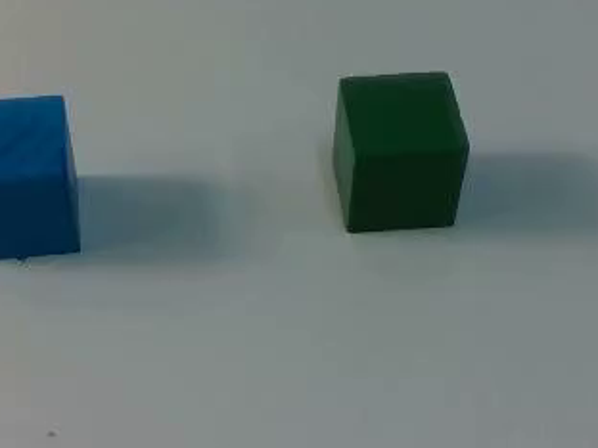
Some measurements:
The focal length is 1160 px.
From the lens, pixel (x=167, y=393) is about 463 mm away.
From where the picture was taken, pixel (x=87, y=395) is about 461 mm away.
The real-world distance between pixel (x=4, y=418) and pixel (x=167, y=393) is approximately 65 mm.
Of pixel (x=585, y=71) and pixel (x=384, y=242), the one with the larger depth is pixel (x=585, y=71).
